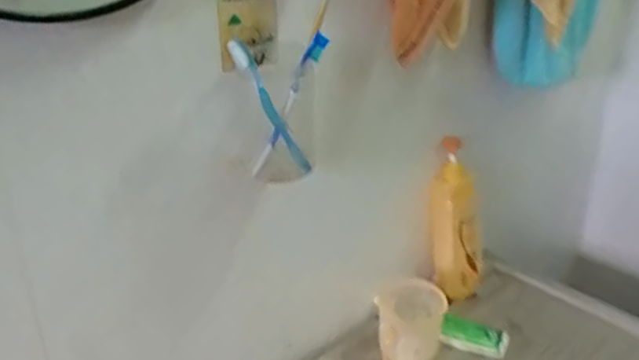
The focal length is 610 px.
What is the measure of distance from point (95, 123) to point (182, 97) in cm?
10.1

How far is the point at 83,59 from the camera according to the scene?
0.540 meters

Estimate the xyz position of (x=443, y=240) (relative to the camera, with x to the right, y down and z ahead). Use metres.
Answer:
(0.195, 0.095, 0.966)

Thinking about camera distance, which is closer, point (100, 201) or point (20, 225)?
point (20, 225)

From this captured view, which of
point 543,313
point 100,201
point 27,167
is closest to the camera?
point 27,167

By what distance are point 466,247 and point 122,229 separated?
52.9 centimetres

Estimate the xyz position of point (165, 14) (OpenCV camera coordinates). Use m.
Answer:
(-0.148, -0.158, 0.585)

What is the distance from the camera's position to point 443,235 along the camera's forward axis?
964 millimetres

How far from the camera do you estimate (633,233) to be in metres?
1.313

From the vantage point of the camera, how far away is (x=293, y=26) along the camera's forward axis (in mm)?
694

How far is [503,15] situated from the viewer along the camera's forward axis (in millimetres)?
899

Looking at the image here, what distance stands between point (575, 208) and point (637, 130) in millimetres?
200

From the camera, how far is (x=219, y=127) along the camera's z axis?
2.323 ft

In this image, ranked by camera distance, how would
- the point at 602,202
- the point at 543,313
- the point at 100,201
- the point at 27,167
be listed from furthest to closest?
1. the point at 602,202
2. the point at 543,313
3. the point at 100,201
4. the point at 27,167

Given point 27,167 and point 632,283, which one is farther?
point 632,283

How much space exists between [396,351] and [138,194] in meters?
0.417

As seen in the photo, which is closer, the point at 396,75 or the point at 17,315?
the point at 17,315

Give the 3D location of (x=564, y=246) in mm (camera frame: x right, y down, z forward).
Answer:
(541, 146, 1348)

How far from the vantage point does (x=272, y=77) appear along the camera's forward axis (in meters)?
0.695

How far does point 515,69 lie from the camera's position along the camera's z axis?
943 mm

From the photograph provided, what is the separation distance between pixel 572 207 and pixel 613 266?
6.69 inches

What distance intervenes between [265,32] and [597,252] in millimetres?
989

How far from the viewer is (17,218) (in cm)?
56.7
